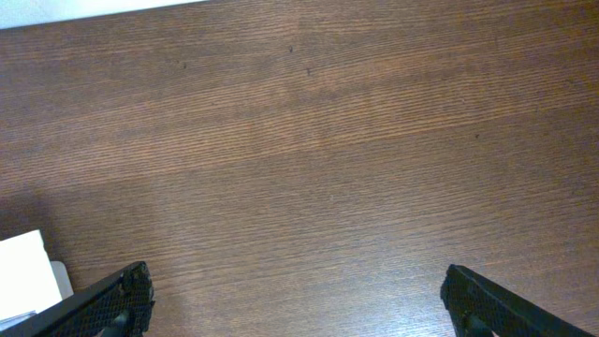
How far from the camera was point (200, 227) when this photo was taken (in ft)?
0.860

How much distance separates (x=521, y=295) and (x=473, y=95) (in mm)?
182

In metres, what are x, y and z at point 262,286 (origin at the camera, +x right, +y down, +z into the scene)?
(-0.029, 0.103, 0.261)

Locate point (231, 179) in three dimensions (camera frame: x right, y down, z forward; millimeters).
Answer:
(-57, 10, 265)

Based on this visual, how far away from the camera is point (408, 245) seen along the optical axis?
0.266 metres

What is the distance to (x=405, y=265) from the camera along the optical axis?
0.869 feet

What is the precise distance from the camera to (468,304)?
0.082 m

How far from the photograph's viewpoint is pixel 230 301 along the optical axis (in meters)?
0.260

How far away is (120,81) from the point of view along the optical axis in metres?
0.267

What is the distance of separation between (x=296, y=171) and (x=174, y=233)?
0.118 meters

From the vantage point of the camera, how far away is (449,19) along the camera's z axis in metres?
0.277

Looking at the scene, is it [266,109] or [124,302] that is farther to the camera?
[266,109]

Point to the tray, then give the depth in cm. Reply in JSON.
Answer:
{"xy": [23, 272], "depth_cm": 24.3}

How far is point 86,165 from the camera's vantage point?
0.861ft

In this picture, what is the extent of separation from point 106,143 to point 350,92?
220 millimetres

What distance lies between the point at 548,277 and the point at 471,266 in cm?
7.1

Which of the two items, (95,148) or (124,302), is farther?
(95,148)
